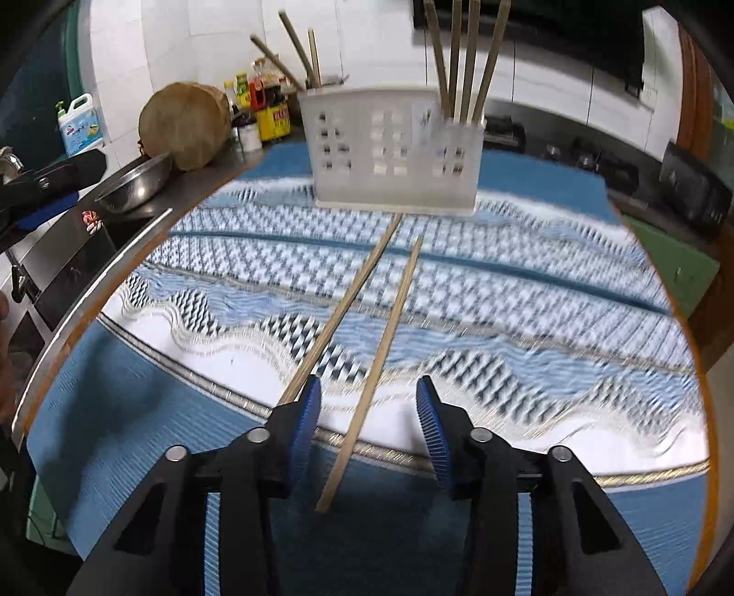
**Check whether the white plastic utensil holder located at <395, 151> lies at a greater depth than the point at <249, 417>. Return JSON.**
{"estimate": true}

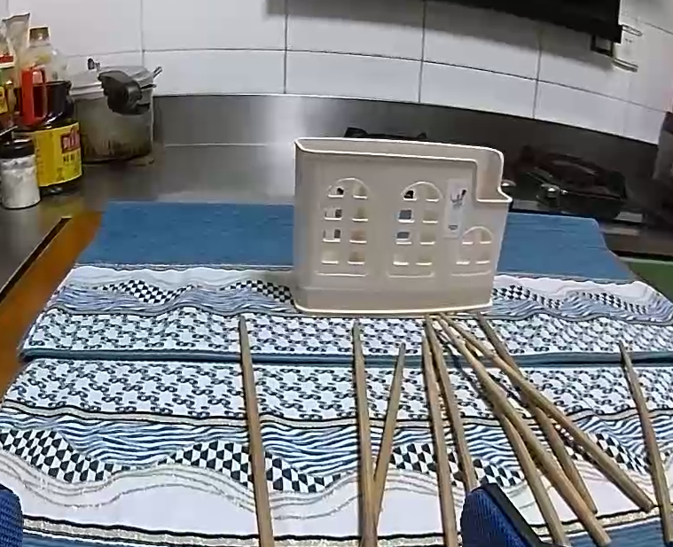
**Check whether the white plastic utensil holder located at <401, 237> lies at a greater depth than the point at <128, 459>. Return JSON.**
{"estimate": true}

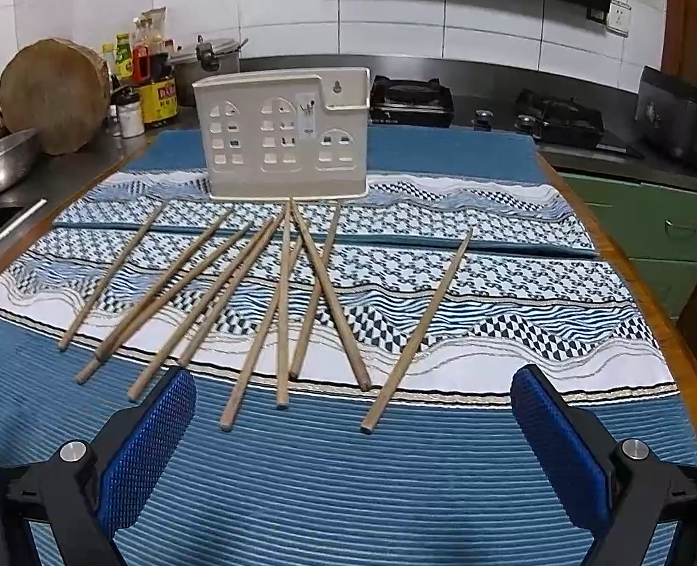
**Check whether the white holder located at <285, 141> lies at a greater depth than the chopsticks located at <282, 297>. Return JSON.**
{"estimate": true}

